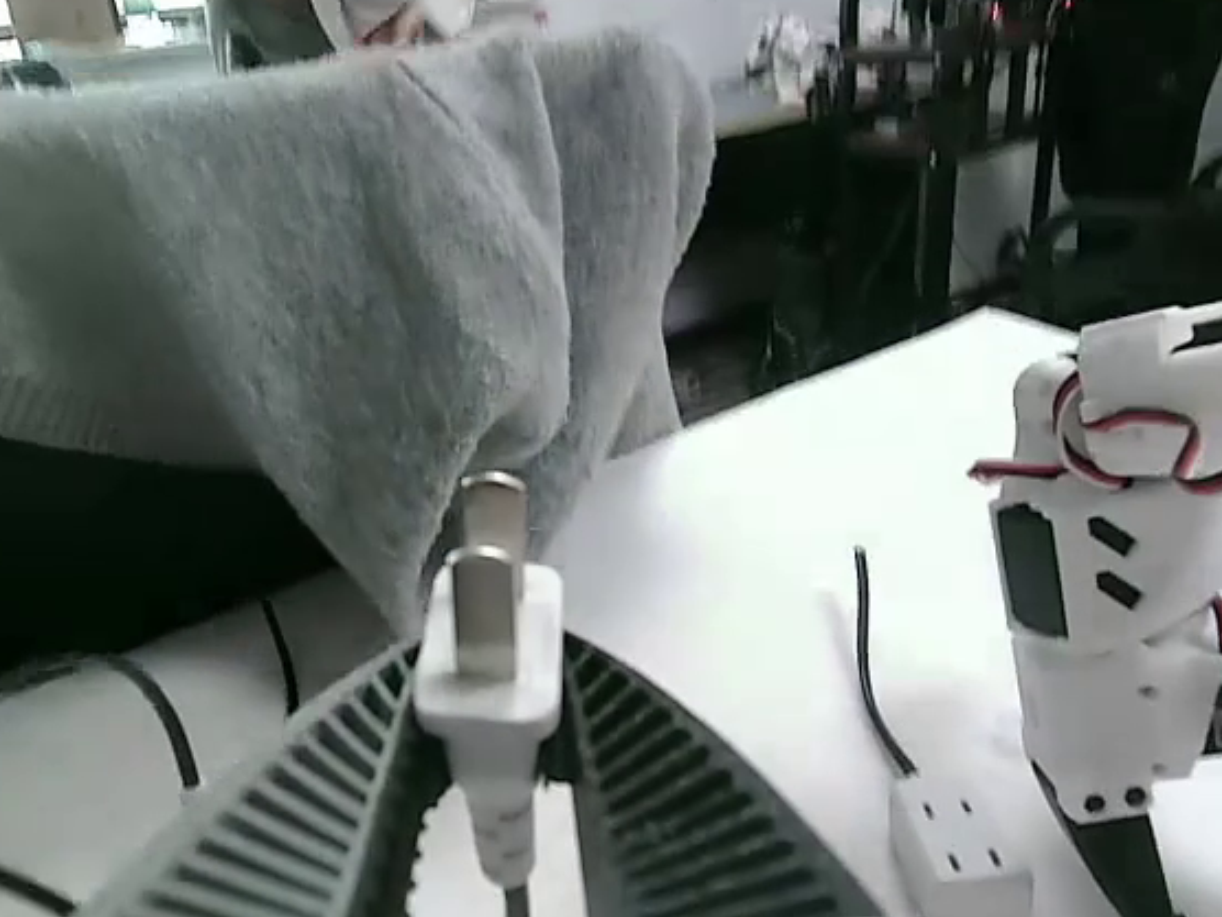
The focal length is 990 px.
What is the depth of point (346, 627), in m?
0.449
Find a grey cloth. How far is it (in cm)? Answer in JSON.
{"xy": [365, 278], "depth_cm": 36.4}
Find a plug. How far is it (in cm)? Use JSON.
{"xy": [965, 882], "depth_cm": 27.8}
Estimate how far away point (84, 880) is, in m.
0.328
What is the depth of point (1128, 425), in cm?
22.5
